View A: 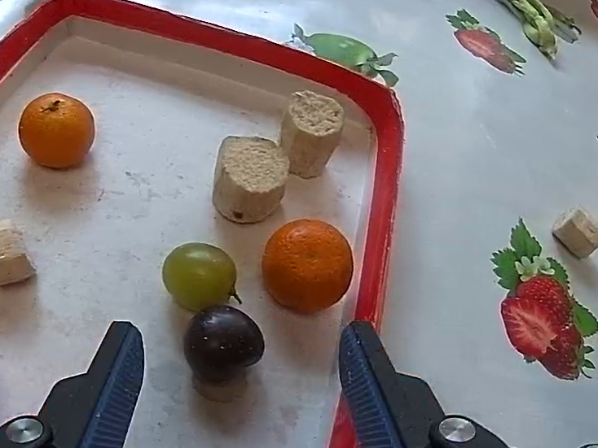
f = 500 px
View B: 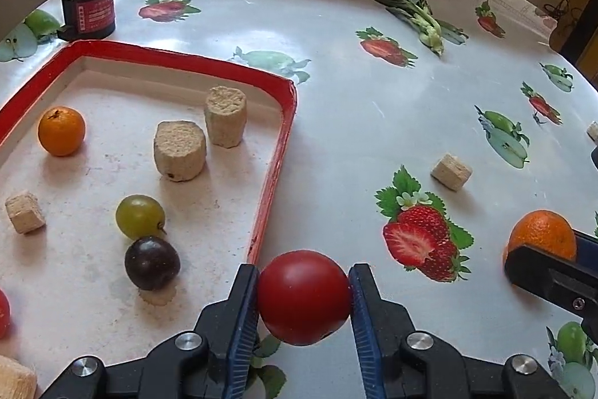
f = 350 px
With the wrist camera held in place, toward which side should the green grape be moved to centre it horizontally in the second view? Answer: right
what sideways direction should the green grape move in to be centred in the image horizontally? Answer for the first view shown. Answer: right
